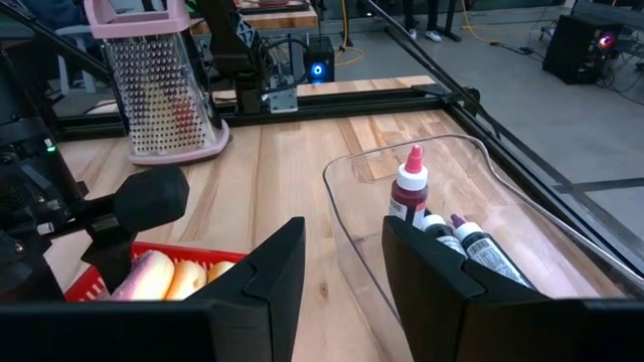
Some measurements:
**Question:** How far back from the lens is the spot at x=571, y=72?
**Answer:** 282.5 centimetres

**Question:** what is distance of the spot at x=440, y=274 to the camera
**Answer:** 6.9 centimetres

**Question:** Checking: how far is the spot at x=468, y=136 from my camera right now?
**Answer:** 54.1 centimetres

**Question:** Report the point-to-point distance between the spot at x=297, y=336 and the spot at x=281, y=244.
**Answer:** 23.6 centimetres

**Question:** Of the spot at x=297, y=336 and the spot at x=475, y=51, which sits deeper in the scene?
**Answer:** The spot at x=475, y=51

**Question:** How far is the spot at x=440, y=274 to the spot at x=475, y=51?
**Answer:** 418.7 centimetres

